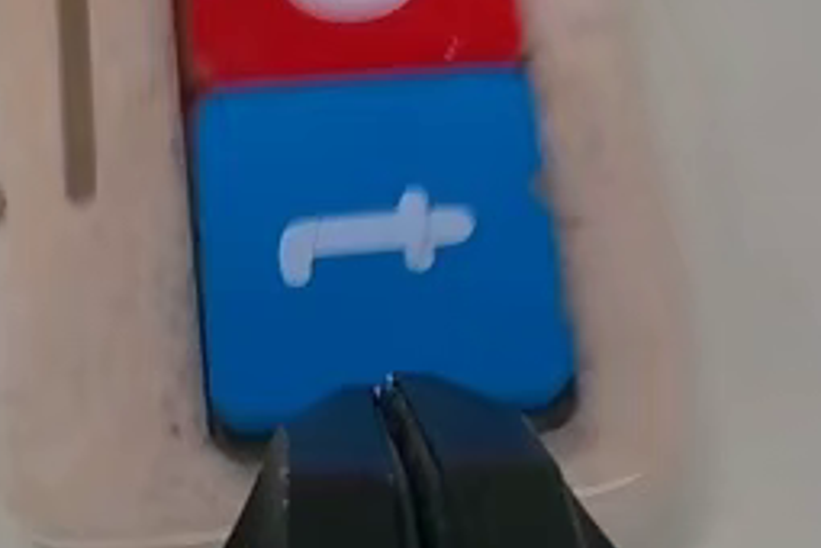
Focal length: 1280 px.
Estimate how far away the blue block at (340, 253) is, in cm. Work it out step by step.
Actual size ≈ 3.0 cm
Edges: (200, 265), (553, 235)
Size in pixels = sqrt((553 - 200)^2 + (265 - 235)^2) = 354 px
Distance from the camera = focal length * actual size / size in pixels = 1280 * 3.0 / 354 = 10.8 cm
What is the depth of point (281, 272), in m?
0.108
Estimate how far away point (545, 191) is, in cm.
11.3
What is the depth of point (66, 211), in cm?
11.7
